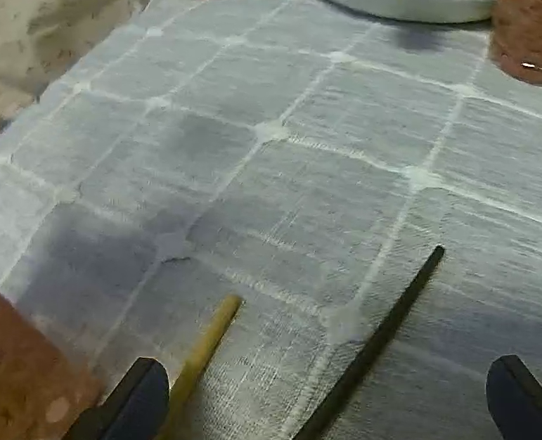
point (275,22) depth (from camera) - 11 in
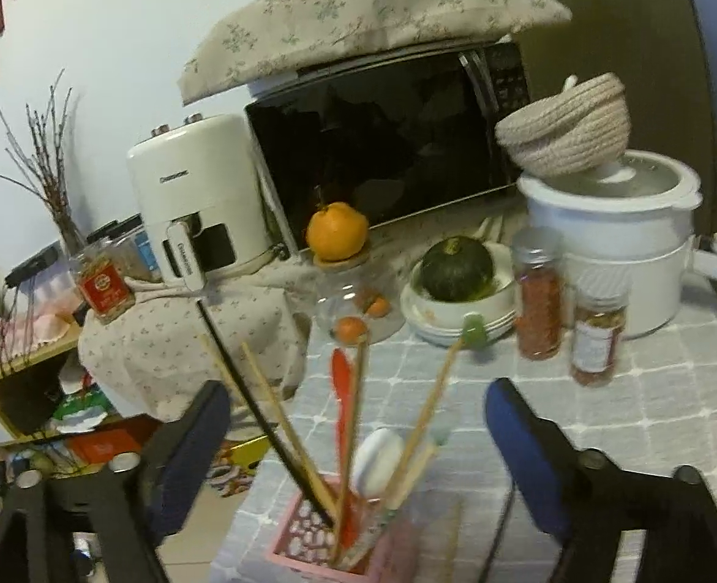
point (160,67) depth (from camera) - 26 in
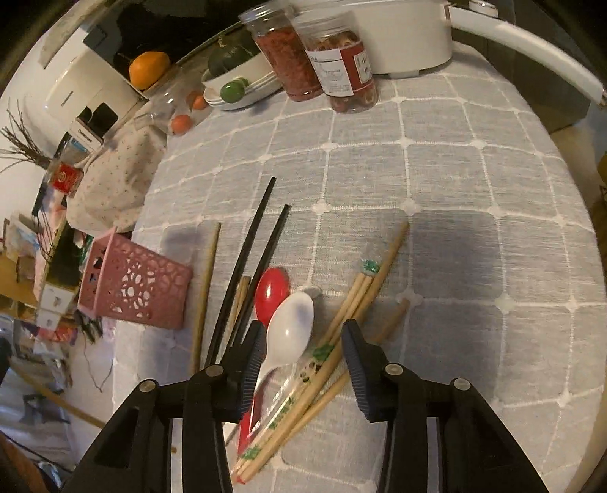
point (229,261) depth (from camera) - 8 in
